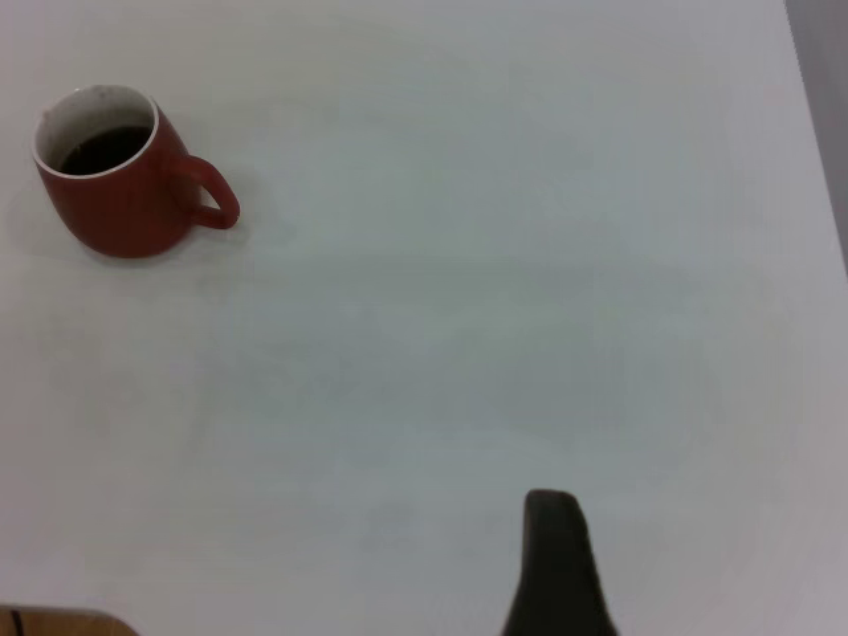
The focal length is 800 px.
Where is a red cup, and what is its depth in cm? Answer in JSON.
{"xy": [127, 192], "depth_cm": 51.2}
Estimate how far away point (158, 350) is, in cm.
53.3
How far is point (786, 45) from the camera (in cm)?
67.0
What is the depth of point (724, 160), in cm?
60.9
